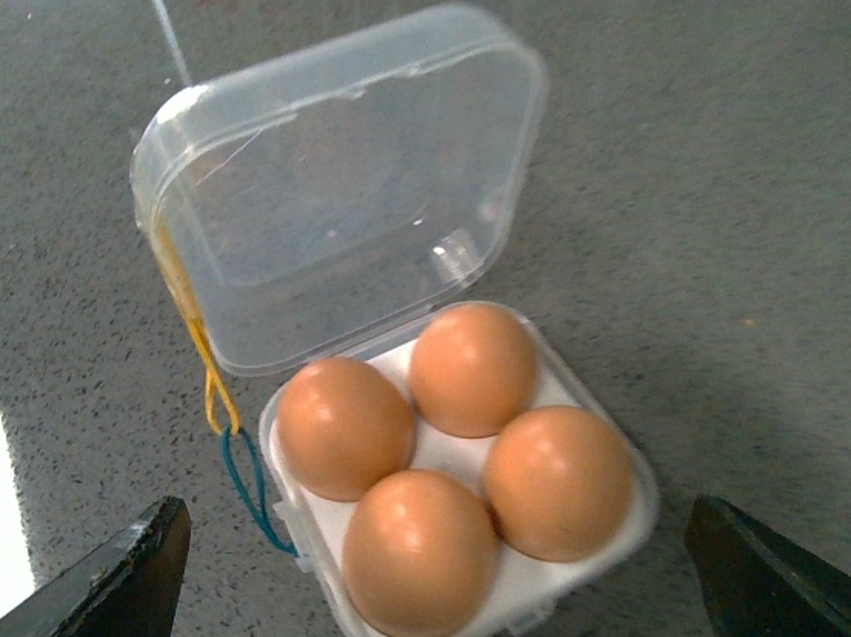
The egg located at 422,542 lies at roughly 15.0 cm from the camera.
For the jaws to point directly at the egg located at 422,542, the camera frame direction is down.
